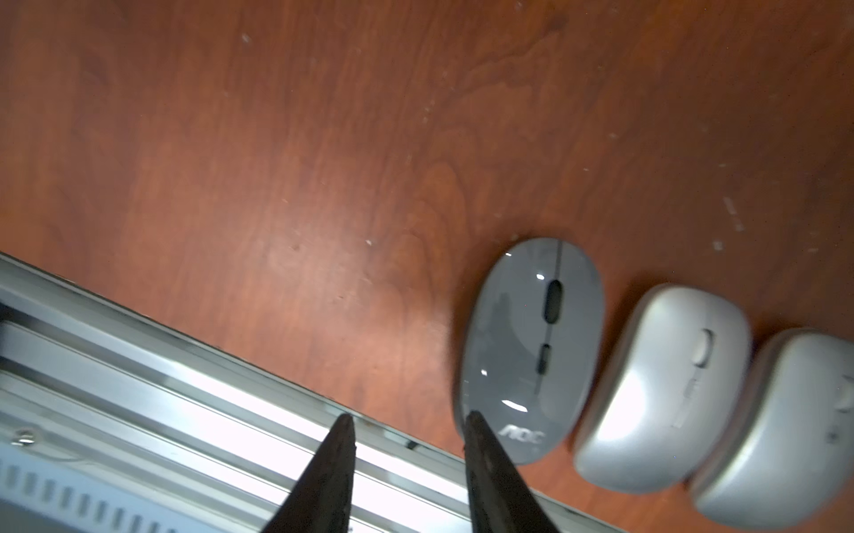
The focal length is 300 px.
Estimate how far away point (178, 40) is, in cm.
13.4
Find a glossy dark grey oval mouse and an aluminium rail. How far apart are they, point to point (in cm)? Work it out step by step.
Glossy dark grey oval mouse: at (527, 350), depth ≈ 14.0 cm
Aluminium rail: at (207, 393), depth ≈ 16.7 cm
Offset in the image plane ≈ 17.1 cm
Depth offset = 16.7 − 14.0 = 2.7 cm
Distance = √(offset in the image plane² + depth offset²) = √(17.1² + 2.7²) = 17.3 cm
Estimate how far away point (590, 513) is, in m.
0.18
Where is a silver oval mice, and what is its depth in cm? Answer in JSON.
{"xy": [656, 397], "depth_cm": 14.0}
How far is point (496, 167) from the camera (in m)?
0.14
